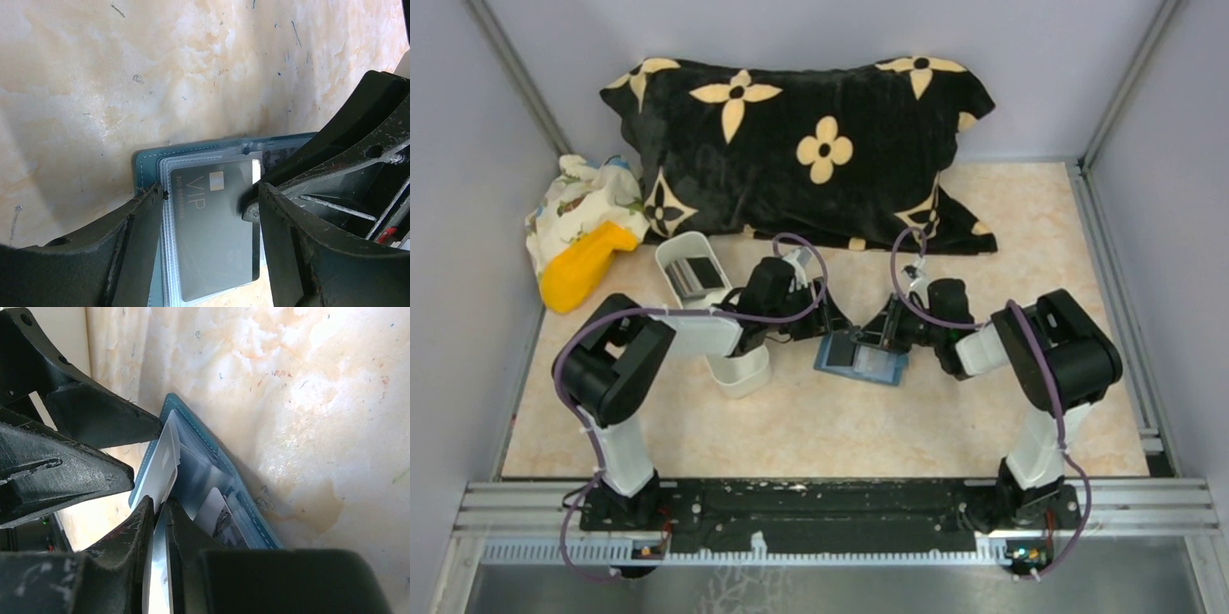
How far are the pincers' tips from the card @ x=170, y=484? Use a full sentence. The card @ x=170, y=484 lies roughly 0.010 m from the fingertips.
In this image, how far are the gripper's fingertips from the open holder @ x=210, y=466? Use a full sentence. Distance from the claw tips to the open holder @ x=210, y=466 is estimated at 0.032 m.
